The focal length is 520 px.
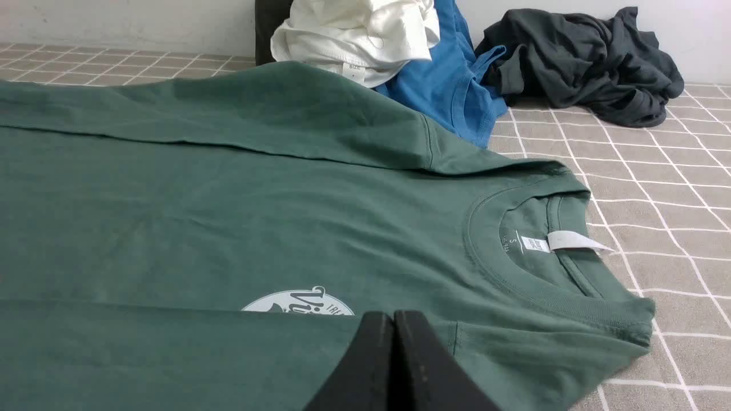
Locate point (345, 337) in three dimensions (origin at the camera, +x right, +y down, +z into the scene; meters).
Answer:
(-0.019, 0.075, 0.316)

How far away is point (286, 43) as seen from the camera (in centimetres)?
58.9

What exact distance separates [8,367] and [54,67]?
55.1 centimetres

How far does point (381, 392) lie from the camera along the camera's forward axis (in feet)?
0.27

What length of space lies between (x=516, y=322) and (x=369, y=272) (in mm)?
104

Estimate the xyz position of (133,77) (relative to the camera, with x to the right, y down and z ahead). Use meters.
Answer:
(-0.315, -0.179, 0.676)

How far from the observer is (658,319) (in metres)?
0.32

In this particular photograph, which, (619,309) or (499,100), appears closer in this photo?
(619,309)

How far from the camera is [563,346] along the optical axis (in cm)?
29.7

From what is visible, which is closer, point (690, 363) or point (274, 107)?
point (690, 363)

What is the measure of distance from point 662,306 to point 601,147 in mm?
232

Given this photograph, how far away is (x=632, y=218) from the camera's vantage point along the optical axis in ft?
1.36

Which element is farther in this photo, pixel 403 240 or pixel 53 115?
pixel 53 115

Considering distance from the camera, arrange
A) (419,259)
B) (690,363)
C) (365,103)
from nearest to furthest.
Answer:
1. (690,363)
2. (419,259)
3. (365,103)

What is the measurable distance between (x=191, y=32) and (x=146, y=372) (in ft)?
1.93

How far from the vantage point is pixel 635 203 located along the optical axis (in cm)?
43.3

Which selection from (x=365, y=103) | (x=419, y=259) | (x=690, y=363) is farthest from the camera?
(x=365, y=103)

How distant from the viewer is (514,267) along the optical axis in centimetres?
35.7

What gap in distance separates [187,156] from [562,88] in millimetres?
403

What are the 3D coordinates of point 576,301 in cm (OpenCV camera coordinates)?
(12.6, 5.5, 32.9)

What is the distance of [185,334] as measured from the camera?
1.025 feet

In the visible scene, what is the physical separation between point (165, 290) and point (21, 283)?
9.7cm

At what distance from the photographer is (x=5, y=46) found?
2.547 ft
